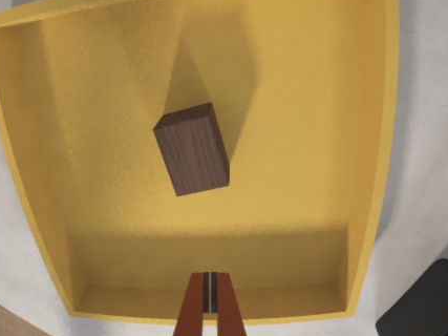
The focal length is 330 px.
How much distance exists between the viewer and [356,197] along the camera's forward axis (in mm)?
199

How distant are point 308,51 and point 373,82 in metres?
0.039

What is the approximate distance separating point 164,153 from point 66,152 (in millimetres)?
78

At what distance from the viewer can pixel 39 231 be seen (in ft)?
0.621

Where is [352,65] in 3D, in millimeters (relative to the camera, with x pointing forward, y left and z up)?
(172, -74, 57)

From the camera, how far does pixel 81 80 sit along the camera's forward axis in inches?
7.04

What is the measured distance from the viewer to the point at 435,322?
204 mm

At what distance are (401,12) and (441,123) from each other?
0.257 feet

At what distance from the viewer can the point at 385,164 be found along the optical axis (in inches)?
6.44

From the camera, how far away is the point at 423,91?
0.179m

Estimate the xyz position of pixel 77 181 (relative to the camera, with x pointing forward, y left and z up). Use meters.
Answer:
(0.208, 0.098, -0.009)

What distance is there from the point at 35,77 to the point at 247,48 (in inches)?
5.15

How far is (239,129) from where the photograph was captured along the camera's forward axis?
0.191 m

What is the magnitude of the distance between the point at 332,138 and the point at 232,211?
79mm

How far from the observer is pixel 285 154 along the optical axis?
0.197m

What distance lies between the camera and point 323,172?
0.201 meters

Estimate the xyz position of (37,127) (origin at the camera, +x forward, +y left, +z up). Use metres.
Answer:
(0.192, 0.122, 0.026)
